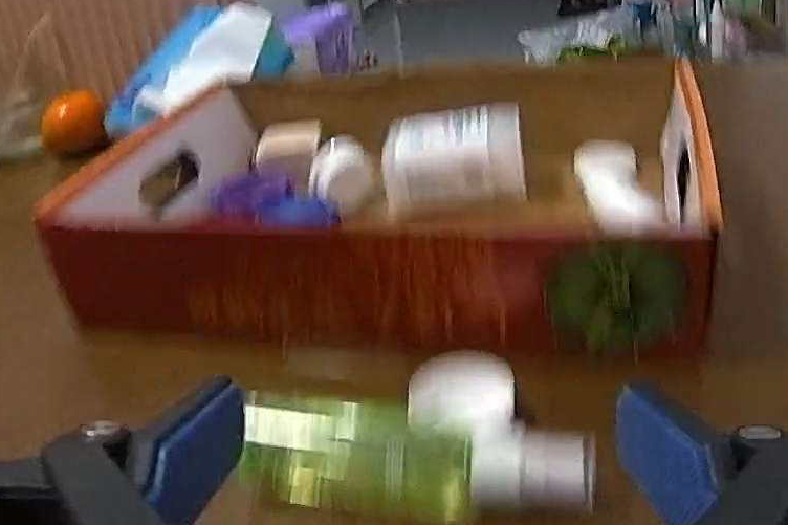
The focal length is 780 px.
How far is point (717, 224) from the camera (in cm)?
28.3
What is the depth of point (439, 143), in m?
0.463
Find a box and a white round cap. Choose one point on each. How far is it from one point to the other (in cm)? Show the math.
Box: at (526, 277), depth: about 30.6 cm
White round cap: at (462, 391), depth: about 29.6 cm
Offset in the image plane: about 5.0 cm
Depth offset = 30.6 - 29.6 = 1.0 cm
Straight-line distance = sqrt(offset in the image plane^2 + depth offset^2) = sqrt(5.0^2 + 1.0^2) = 5.1 cm
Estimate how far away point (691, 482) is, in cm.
10.2
